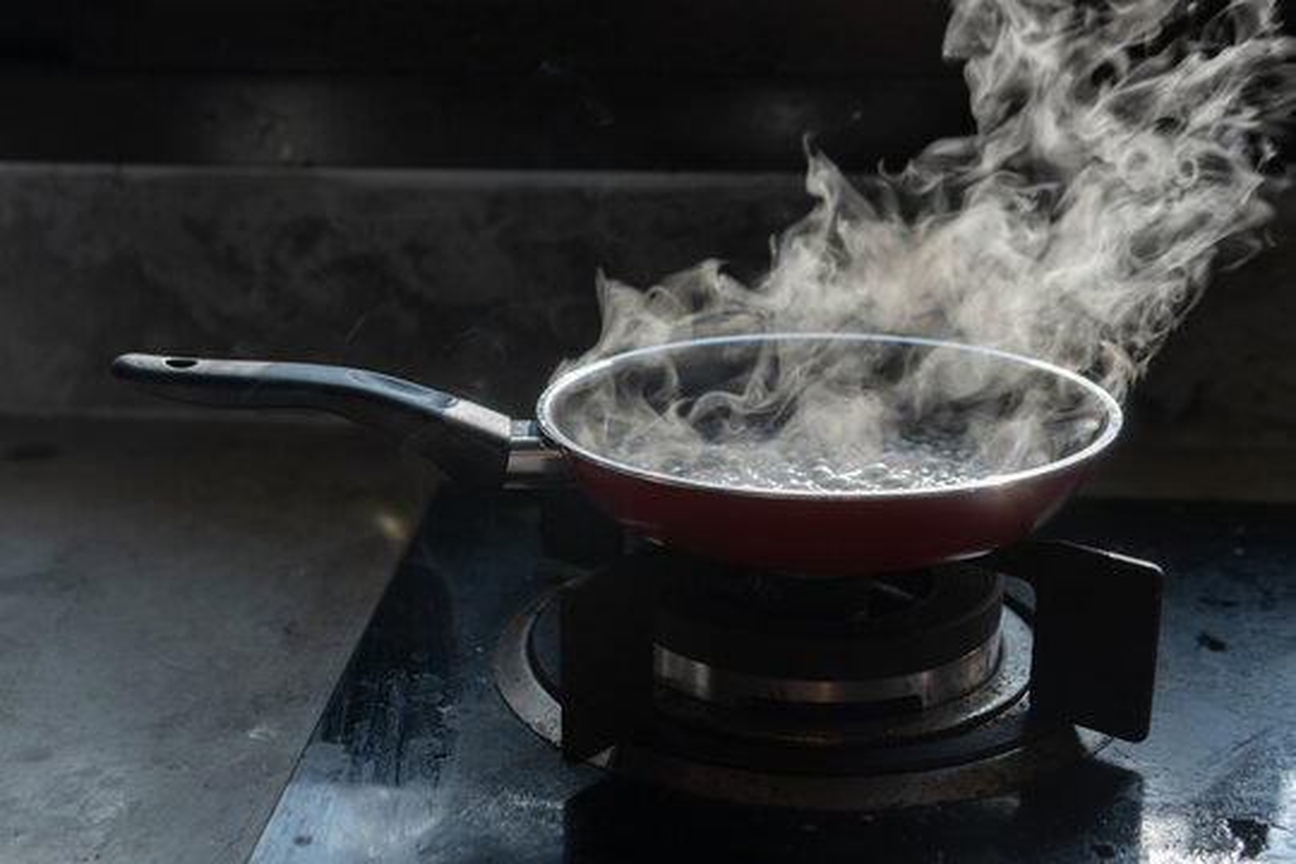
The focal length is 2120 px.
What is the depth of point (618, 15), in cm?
117.4
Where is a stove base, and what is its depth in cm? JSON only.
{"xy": [836, 771], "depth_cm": 82.4}
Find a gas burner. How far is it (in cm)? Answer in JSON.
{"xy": [836, 673], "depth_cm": 83.8}
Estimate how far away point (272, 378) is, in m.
0.862
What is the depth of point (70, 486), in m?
1.156
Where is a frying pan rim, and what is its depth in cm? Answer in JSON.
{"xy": [824, 495], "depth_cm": 77.0}
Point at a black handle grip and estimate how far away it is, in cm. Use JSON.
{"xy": [344, 397], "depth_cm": 86.5}
